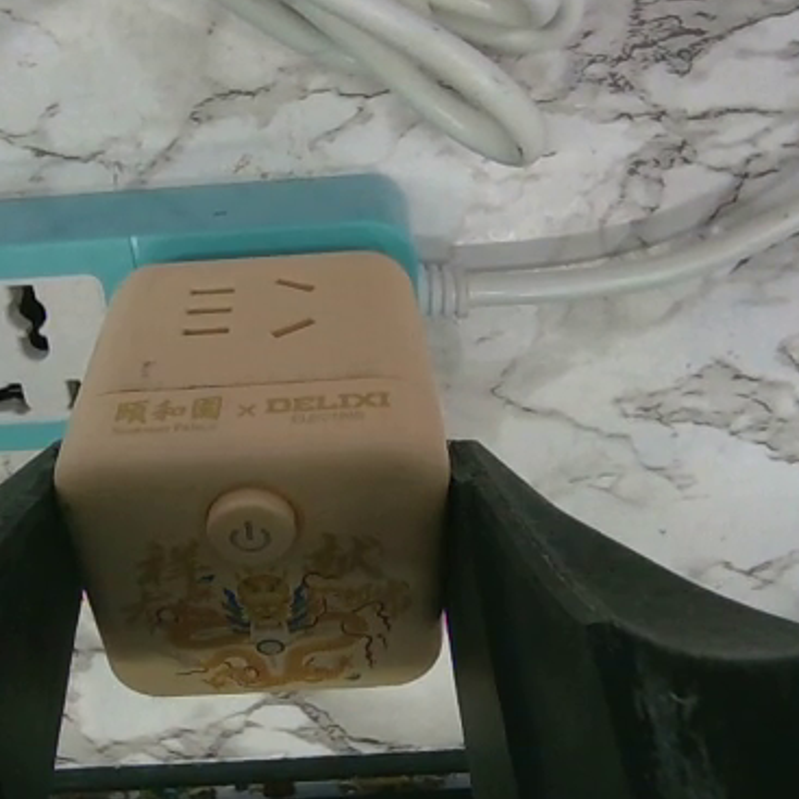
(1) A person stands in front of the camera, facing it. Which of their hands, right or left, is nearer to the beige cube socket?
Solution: right
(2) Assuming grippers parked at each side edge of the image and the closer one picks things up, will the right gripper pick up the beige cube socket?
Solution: no
